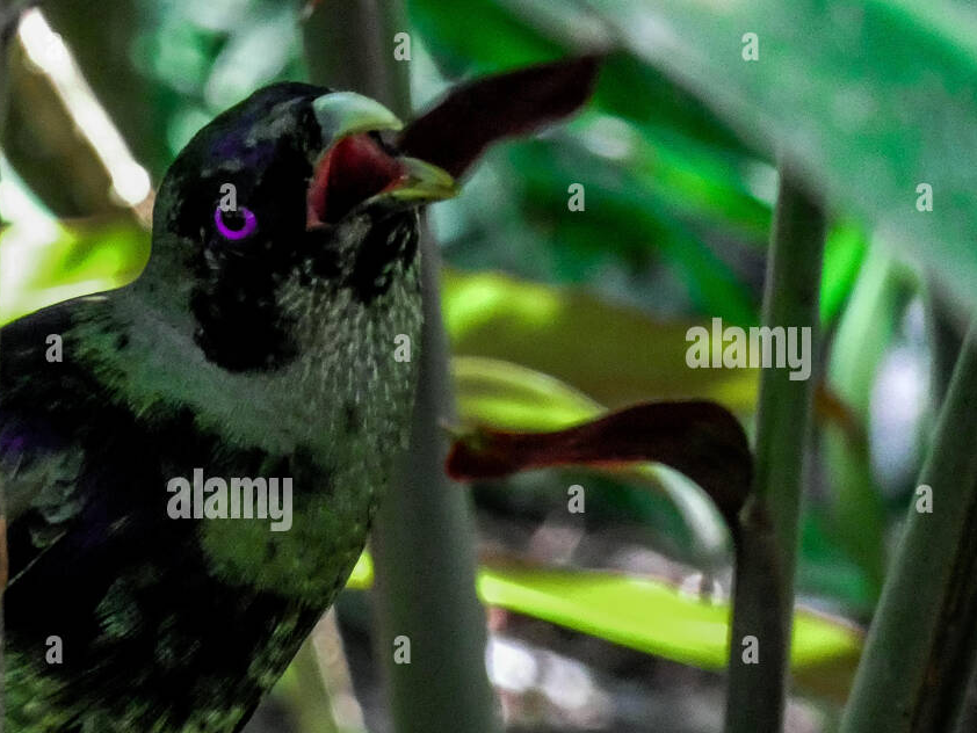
- Does the camera see the green leaf at <656, 618> from a shorter distance than the dark red leaf at <625, 442>? (Y/N)
= N
- What is the distance between the camera and the thin branch at <761, 621>? Give it in millimeters. Leave out the unit.
= 475
- Camera distance of the point at <238, 464>? Give it in millimeters. Leave out the unit.
= 523
- I'm wondering how far the dark red leaf at <625, 442> is from the green leaf at <656, 618>. Give it in millimeters. Leave out the unit.
= 216
- Less than 1300 mm between the lens and the point at <407, 245>? (Y/N)
= Y
- How far does the camera sit from the point at <325, 516>? Give it in millimeters. Leave out the unit.
= 532
- Estimate, in the real 3D scene, the distance from the point at <325, 516> to the thin branch at <761, 621>. Give it in millimeters. Leave out the unit.
= 100
- Find the distance between the point at <234, 227> and the camera. Give it in millimeters. Leave out the unit.
= 525
